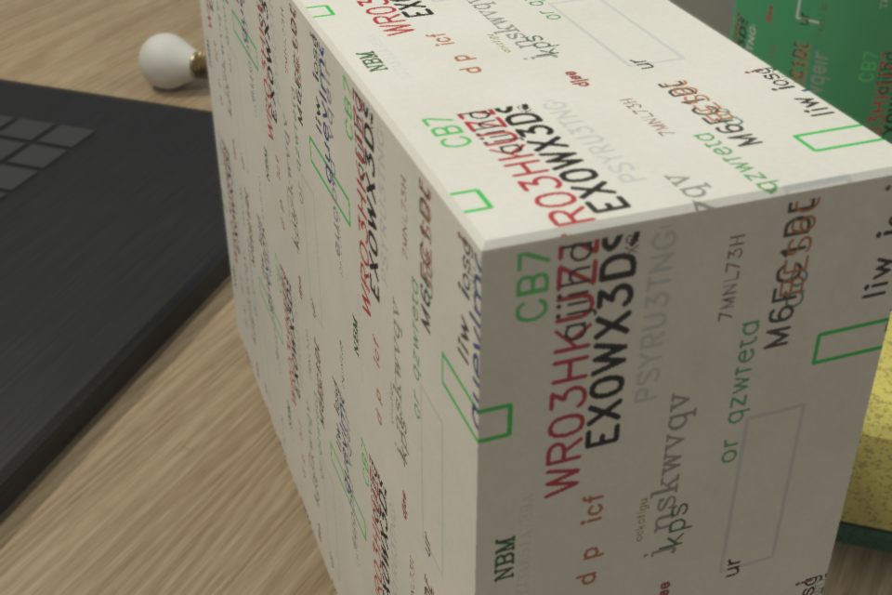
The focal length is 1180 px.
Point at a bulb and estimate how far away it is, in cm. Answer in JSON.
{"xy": [171, 61], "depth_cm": 52.6}
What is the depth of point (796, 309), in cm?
15.7
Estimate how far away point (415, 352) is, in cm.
17.1
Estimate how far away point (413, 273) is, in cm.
16.4
